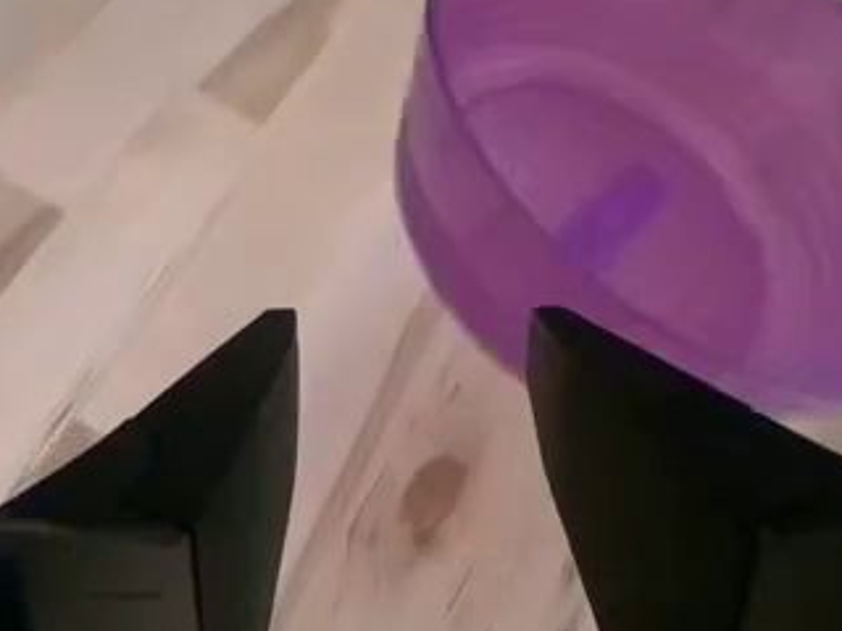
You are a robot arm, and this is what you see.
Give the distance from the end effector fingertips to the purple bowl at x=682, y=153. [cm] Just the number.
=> 11.8
